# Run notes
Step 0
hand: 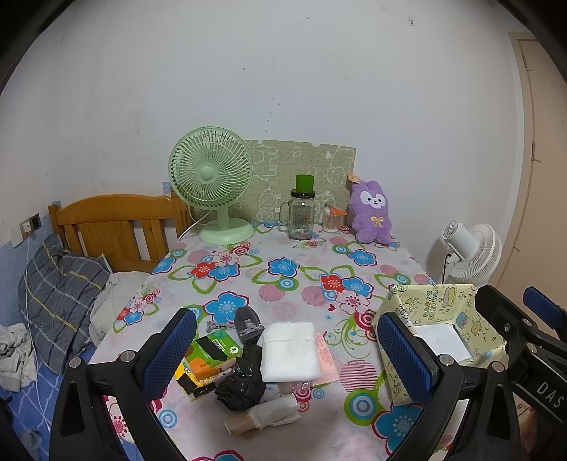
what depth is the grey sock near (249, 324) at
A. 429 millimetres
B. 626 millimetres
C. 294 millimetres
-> C.
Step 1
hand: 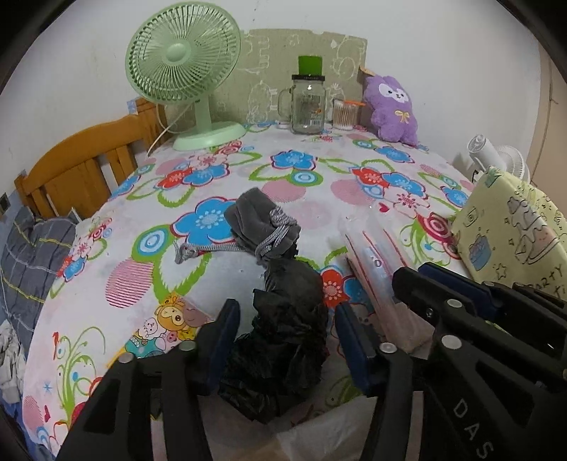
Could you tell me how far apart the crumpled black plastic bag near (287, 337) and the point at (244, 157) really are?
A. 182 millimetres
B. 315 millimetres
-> B.
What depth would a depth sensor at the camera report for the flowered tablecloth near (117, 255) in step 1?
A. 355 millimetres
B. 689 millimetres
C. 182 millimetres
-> C.
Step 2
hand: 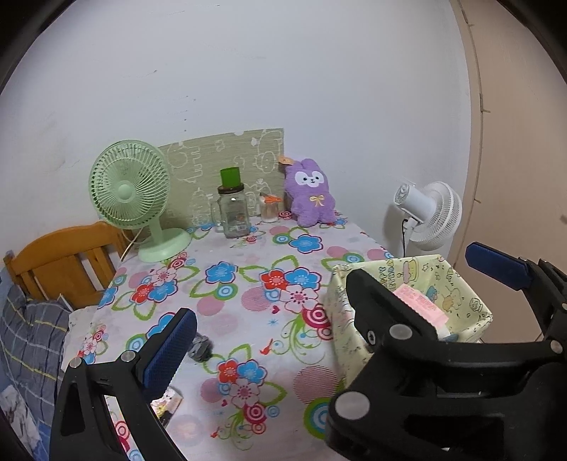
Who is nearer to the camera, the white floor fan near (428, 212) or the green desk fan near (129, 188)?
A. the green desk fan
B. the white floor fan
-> A.
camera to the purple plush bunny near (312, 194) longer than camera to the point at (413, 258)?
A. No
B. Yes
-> B.
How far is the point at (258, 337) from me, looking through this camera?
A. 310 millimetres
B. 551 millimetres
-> A.
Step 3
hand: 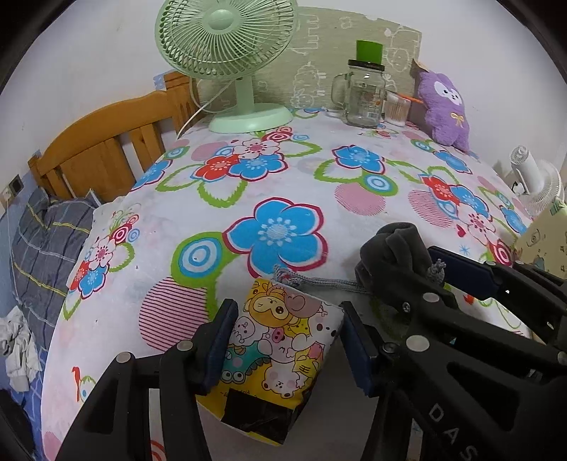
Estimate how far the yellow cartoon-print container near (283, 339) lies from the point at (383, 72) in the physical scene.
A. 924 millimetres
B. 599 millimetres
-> B.
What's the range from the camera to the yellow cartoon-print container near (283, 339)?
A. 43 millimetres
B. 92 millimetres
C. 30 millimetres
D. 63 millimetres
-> B.
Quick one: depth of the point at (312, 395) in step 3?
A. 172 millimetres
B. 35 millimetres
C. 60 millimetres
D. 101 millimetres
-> D.
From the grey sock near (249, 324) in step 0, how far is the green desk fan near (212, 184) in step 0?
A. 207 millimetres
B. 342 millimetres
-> B.
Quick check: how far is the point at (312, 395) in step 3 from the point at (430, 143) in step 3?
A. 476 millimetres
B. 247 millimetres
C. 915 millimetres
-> A.
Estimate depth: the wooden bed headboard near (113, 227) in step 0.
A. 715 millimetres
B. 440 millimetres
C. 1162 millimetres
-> A.
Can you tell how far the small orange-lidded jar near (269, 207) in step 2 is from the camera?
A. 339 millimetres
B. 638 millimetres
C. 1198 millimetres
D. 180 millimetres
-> B.
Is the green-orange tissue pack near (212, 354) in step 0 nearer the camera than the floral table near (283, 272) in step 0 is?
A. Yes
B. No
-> A.
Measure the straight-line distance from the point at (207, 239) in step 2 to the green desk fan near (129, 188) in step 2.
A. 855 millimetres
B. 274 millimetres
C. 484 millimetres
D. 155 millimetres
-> B.
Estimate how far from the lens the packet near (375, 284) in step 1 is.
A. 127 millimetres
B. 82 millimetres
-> A.
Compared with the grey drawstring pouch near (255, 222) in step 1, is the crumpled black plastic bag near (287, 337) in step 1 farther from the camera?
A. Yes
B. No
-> B.
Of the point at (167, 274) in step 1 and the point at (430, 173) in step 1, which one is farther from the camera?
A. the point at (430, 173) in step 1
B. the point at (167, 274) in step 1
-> A.
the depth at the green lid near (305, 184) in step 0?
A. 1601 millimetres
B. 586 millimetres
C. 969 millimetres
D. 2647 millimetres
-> B.
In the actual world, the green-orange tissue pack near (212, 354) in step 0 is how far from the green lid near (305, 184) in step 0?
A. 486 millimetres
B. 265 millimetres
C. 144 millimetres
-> A.
